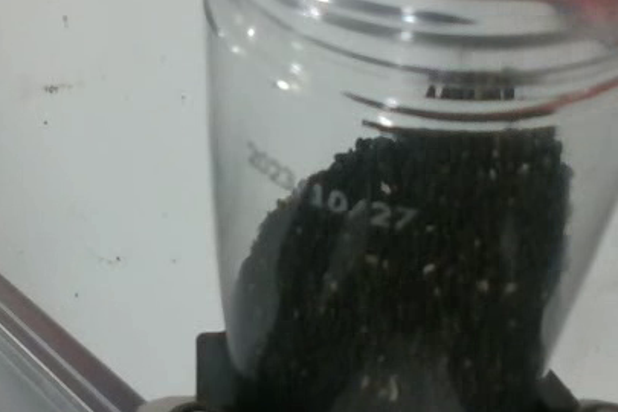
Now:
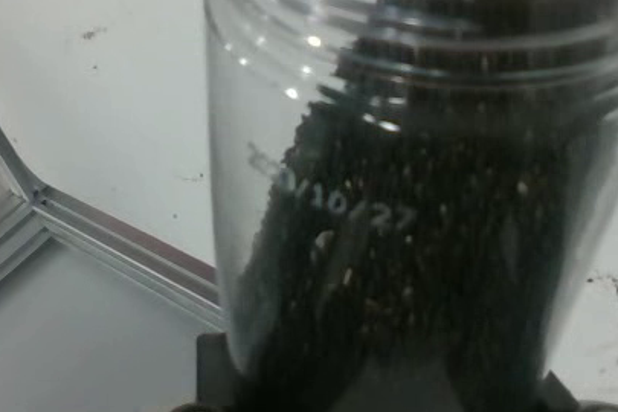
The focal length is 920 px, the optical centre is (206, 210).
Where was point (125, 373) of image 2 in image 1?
out of view
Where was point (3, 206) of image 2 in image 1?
out of view
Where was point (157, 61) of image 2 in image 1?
[111, 132]
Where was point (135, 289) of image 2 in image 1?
[4, 366]
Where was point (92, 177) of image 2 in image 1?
[2, 235]
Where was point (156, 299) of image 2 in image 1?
[23, 383]
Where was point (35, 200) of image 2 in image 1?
out of view
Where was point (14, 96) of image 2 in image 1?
out of view
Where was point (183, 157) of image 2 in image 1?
[105, 236]
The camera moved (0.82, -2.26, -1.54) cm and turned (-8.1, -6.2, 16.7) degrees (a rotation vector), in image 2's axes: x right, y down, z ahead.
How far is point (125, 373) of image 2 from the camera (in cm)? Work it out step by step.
In image 1: out of view, so can't triangulate
Estimated depth ≈ 94.9 cm
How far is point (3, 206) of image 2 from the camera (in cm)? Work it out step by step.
In image 1: out of view, so can't triangulate
Estimated depth ≈ 115.8 cm
